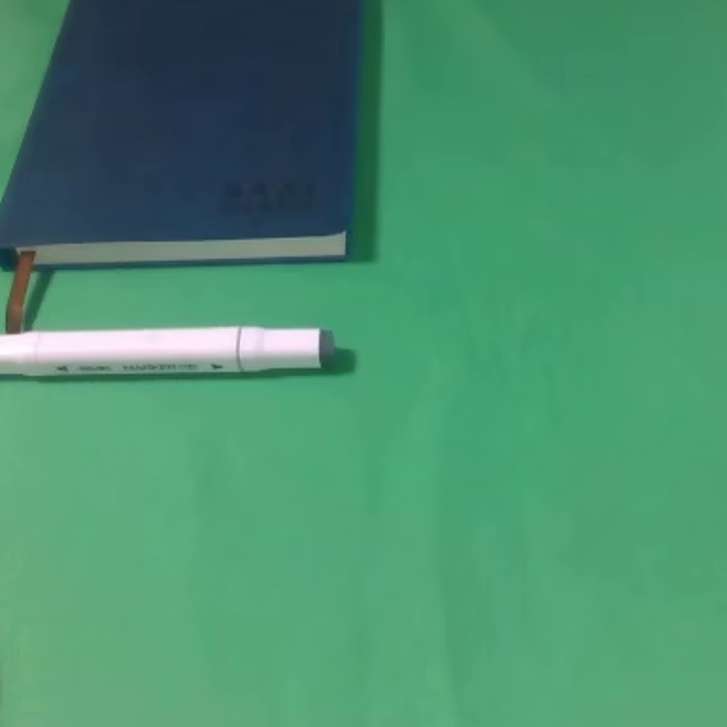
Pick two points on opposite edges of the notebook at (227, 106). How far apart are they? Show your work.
Actual span ≈ 15.8 cm
Edge pixels: (33, 111), (357, 103)
Span in the image = sqrt((357 - 33)^2 + (111 - 103)^2) = 324 px
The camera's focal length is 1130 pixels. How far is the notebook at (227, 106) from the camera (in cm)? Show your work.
Distance = focal length * actual span / span in the image = 1130 * 15.8 / 324 = 55.1 cm
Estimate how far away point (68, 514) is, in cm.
41.8
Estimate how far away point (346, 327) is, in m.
0.468
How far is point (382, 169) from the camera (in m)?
0.532
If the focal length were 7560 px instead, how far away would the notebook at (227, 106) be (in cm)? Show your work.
Distance = focal length * actual span / span in the image = 7560 * 15.8 / 324 = 368.7 cm
